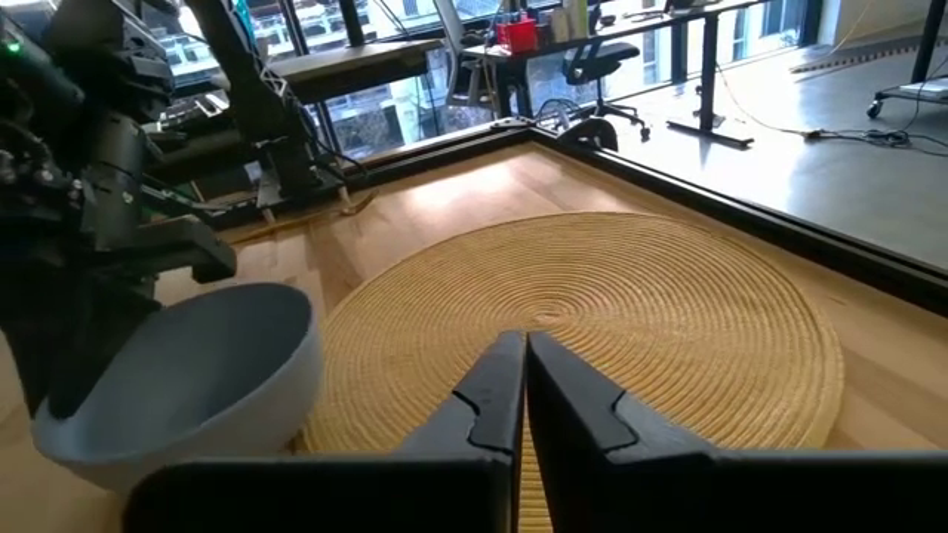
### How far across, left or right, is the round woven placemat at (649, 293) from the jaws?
Roughly 12 centimetres to the right.

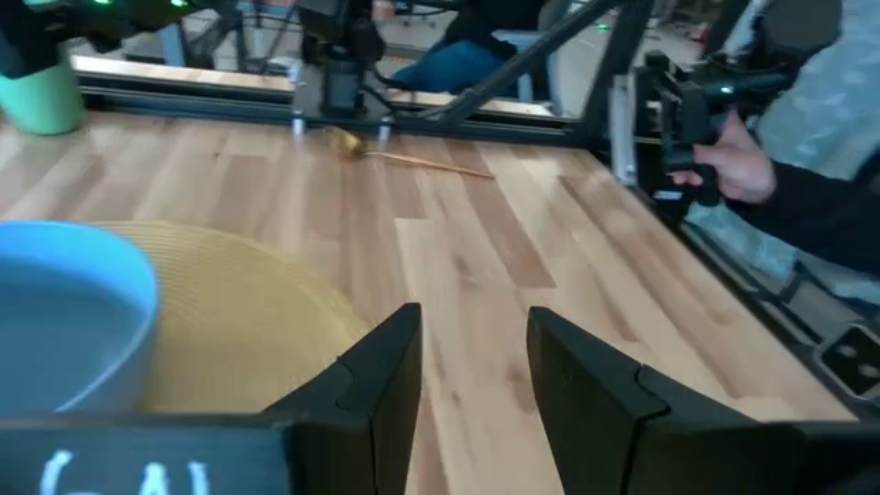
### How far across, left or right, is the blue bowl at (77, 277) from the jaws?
Roughly 22 centimetres to the left.

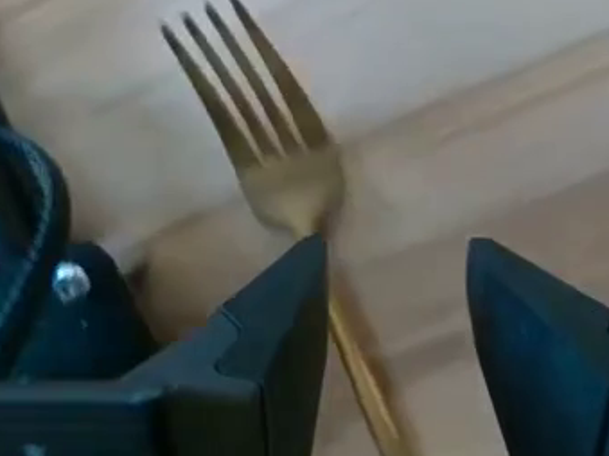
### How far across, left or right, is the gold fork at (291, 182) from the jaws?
Roughly 3 centimetres to the left.

